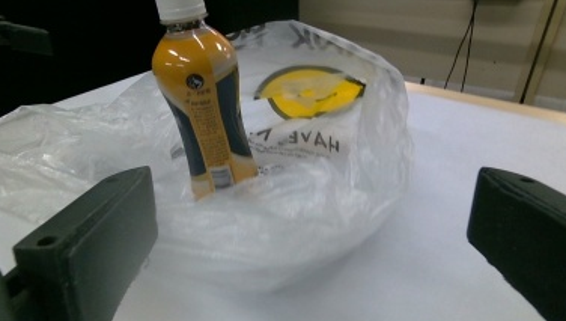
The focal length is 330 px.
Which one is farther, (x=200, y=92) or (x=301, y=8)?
(x=301, y=8)

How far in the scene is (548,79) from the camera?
1.276 m

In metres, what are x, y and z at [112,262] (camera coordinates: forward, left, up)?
(0.072, 0.038, -0.023)

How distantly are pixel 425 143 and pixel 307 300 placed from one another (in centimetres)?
20.6

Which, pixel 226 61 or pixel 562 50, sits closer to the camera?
pixel 226 61

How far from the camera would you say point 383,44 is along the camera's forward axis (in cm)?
160.7

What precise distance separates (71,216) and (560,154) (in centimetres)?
37.3

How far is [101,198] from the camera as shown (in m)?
0.076

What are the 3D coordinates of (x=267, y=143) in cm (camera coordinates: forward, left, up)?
(30.8, 1.5, 1.6)

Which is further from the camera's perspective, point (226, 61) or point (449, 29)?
point (449, 29)

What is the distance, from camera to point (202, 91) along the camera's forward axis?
0.216 metres

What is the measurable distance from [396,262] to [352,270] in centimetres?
3.0

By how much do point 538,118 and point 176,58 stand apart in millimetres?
372

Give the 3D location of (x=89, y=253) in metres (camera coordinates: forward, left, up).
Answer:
(0.065, 0.038, -0.019)

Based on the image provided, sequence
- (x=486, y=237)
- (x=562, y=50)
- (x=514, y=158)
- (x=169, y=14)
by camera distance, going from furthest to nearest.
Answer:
(x=562, y=50) > (x=514, y=158) > (x=169, y=14) > (x=486, y=237)

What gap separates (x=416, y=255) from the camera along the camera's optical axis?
225 millimetres

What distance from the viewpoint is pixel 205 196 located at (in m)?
0.271

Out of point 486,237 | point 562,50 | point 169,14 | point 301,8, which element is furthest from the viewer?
point 301,8

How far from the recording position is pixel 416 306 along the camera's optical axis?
0.643 feet

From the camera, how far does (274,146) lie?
304 millimetres

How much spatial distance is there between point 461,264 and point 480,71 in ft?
4.820

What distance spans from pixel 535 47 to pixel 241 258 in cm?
153.0

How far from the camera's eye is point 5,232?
28.6 cm
